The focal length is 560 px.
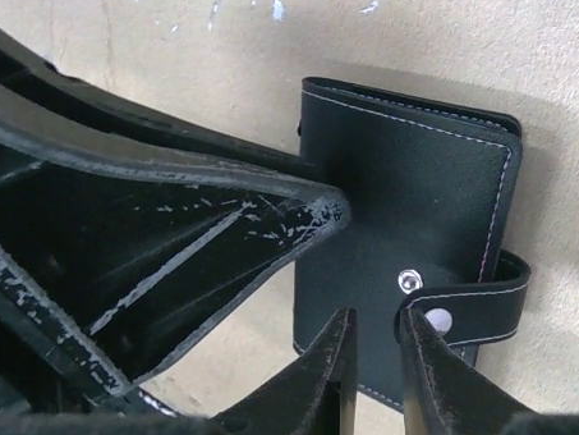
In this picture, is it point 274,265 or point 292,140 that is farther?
point 292,140

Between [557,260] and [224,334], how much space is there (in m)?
0.17

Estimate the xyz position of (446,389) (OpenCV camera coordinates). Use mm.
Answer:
(25, 27, 84)

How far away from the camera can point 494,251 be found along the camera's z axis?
15.1cm

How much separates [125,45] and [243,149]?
0.11 m

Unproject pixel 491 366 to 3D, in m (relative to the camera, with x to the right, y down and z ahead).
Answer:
(0.071, 0.052, 0.184)

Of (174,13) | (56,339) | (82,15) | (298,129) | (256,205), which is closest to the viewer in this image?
(56,339)

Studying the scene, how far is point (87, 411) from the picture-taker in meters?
0.15

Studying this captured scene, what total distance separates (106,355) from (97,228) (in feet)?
0.10

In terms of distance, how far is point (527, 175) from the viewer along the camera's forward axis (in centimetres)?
15.6

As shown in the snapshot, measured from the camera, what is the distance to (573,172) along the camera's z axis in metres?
0.15

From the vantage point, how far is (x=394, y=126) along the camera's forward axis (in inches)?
6.45

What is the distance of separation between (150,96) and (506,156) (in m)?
0.17

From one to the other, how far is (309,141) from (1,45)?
8.6cm

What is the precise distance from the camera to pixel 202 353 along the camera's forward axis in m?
0.30

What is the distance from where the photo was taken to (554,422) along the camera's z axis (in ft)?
0.10

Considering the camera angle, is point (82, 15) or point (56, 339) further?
point (82, 15)

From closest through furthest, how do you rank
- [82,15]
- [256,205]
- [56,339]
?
[56,339], [256,205], [82,15]

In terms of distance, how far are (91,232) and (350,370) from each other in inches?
2.78

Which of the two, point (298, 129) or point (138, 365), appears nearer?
point (138, 365)

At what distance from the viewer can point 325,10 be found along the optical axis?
0.605ft

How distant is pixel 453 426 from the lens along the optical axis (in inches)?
2.64

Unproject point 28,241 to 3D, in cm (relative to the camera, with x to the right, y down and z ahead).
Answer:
(-5.6, 0.6, 13.2)
